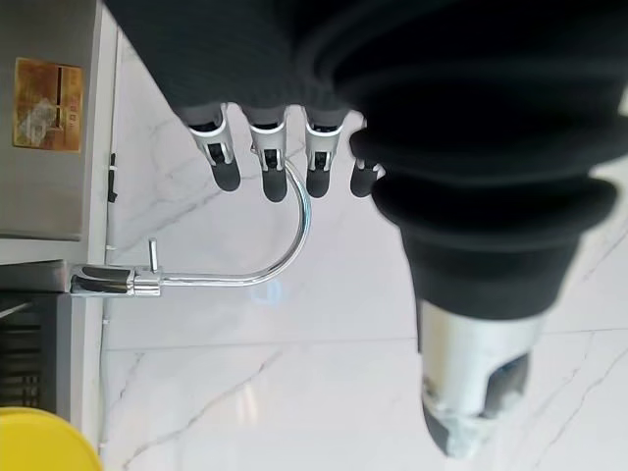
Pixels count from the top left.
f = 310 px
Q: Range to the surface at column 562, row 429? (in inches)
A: Roughly 29.4 inches from the viewpoint.
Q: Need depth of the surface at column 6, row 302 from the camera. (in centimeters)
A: Maybe 30.3 centimeters.
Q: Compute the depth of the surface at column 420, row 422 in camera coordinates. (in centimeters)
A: Close to 64.7 centimeters.
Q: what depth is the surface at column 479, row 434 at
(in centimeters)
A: 11.0 centimeters, roughly.
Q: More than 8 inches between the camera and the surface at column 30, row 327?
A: yes
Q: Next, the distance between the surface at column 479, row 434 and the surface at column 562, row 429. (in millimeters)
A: 914 millimeters or so.
